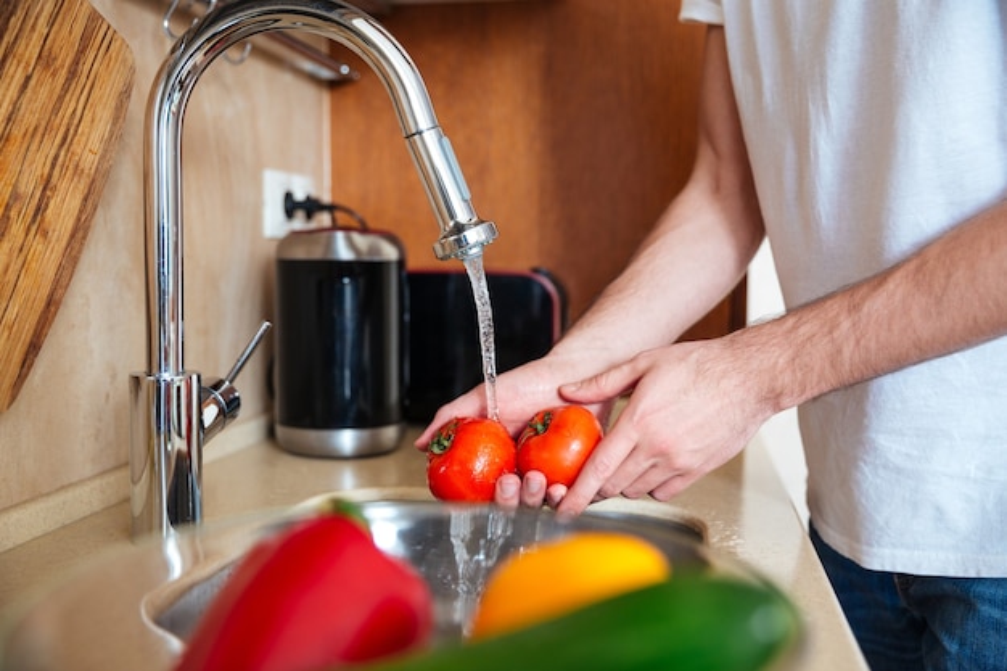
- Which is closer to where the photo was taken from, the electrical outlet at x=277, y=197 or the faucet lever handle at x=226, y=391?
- The faucet lever handle.
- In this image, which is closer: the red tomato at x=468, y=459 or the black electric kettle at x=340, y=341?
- The red tomato.
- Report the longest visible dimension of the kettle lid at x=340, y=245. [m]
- About 0.1 m.
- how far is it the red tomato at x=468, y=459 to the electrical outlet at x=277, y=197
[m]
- About 0.5 m.
